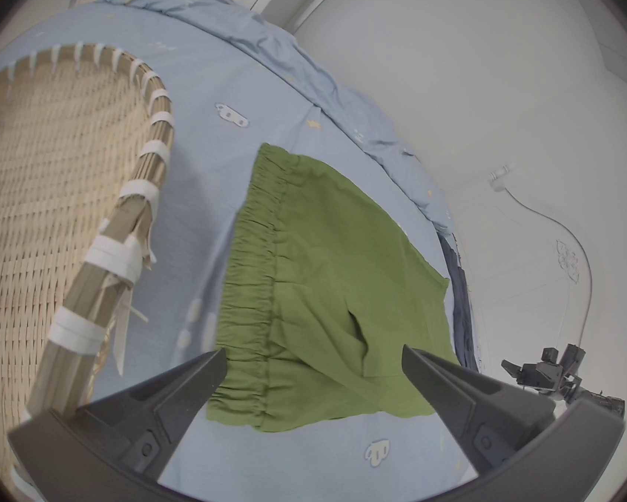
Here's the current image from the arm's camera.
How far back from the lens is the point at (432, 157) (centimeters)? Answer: 142.7cm.
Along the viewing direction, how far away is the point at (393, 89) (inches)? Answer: 41.8in.
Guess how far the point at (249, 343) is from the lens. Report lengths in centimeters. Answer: 9.7cm.
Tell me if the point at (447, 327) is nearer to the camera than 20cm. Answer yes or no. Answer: No.
